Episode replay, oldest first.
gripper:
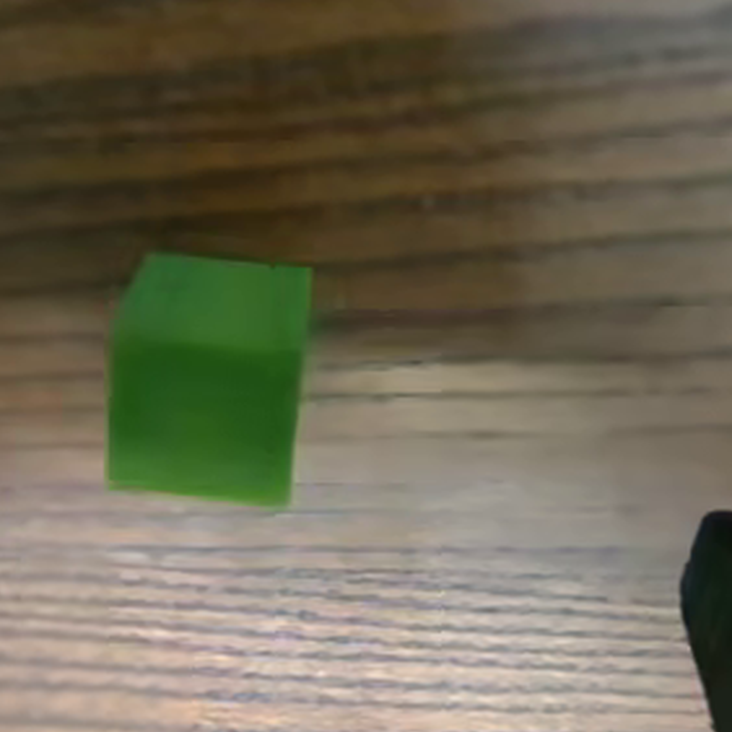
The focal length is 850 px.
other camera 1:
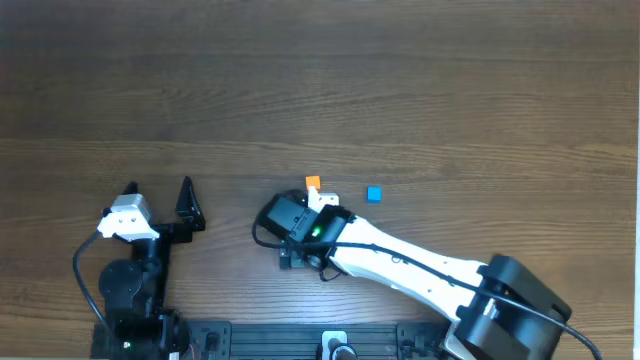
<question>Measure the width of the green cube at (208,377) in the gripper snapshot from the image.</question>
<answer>about 25 mm</answer>
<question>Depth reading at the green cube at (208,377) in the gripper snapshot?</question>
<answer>about 110 mm</answer>
